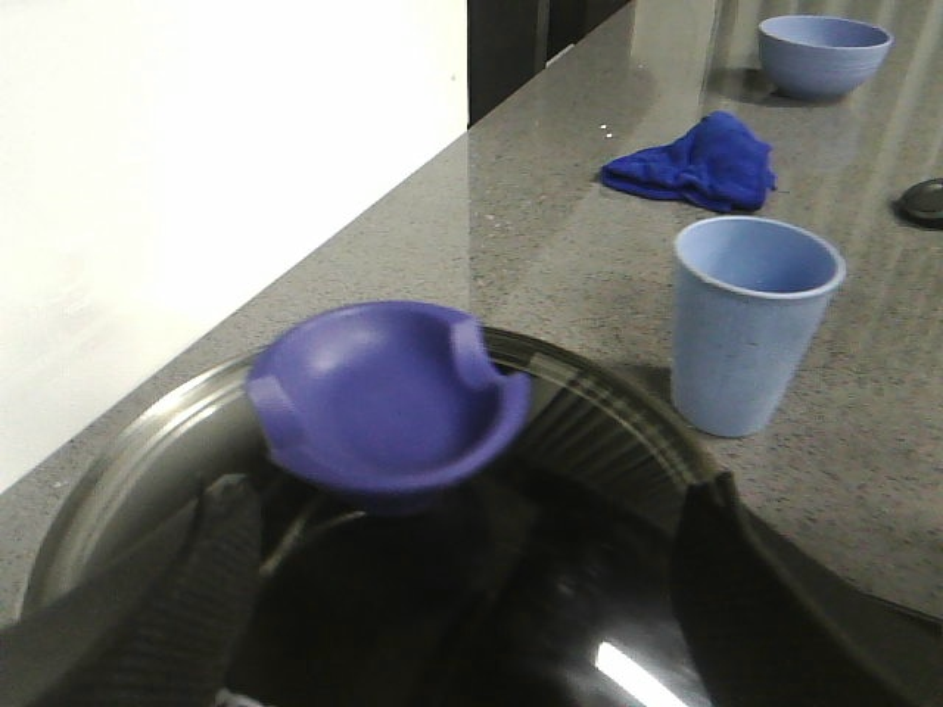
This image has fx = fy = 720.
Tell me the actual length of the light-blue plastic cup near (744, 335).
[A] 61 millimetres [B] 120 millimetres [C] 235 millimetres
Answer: B
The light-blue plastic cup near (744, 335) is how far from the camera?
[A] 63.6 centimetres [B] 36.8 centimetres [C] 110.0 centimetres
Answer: B
